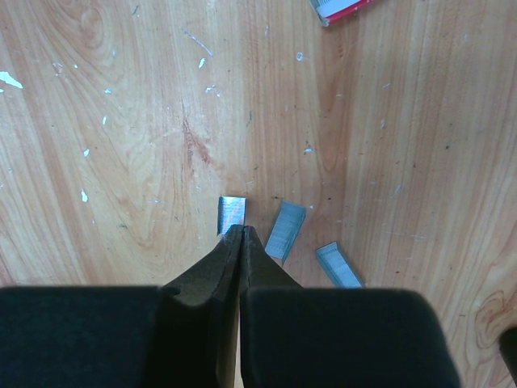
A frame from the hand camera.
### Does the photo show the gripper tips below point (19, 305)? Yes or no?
No.

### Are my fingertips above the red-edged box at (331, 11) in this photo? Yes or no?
No.

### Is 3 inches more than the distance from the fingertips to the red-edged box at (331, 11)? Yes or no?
No.

